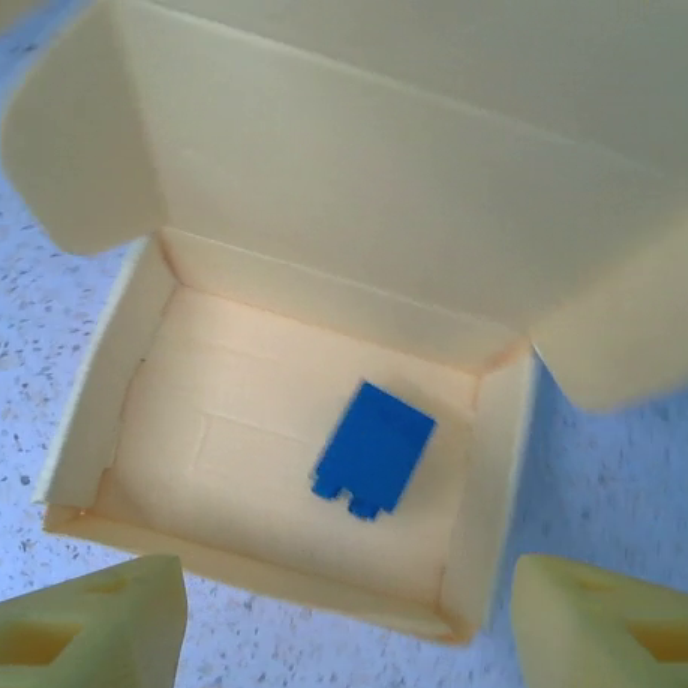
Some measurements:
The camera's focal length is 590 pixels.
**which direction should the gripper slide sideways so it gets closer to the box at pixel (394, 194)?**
Right

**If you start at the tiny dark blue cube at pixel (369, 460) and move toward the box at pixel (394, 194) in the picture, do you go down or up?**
Up

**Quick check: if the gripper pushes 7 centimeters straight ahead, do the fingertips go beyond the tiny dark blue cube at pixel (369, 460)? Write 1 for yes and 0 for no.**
0

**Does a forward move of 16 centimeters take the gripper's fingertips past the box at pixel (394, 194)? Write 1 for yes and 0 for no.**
1

